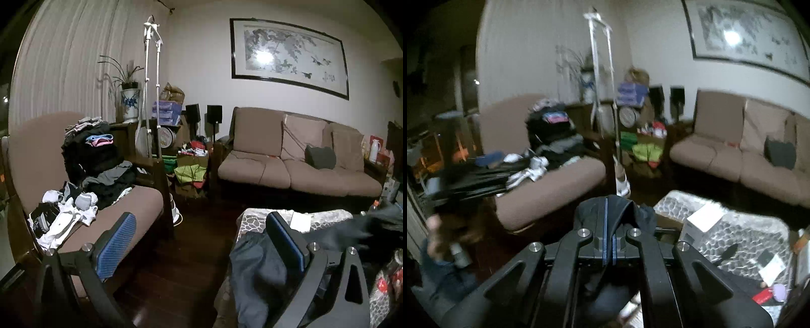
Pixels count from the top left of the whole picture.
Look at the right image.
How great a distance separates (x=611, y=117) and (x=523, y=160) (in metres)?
1.546

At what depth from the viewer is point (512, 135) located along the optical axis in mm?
1006

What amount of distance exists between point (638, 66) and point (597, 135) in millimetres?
1528

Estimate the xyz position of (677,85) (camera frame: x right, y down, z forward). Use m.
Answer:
(0.866, -0.948, 1.595)

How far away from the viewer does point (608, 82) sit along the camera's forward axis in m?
1.695

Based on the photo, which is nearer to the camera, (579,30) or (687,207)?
(687,207)

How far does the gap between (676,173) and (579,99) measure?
1138mm

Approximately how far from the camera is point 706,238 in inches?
14.54

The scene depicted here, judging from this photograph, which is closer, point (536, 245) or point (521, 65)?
point (536, 245)

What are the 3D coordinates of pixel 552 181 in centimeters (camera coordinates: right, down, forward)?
(-29.7, 10.2, 79.9)

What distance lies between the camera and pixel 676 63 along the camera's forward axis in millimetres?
1489

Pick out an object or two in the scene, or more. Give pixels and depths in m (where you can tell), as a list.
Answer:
- patterned table (747, 234)
- dark garment (634, 214)
- white box (702, 222): 0.371 m

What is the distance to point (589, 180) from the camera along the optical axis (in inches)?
35.32

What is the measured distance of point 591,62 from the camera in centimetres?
123.2

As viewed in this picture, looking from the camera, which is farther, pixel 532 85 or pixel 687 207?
pixel 532 85

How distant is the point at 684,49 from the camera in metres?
1.326

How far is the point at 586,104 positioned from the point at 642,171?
0.866 m

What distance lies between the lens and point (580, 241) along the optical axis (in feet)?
0.238
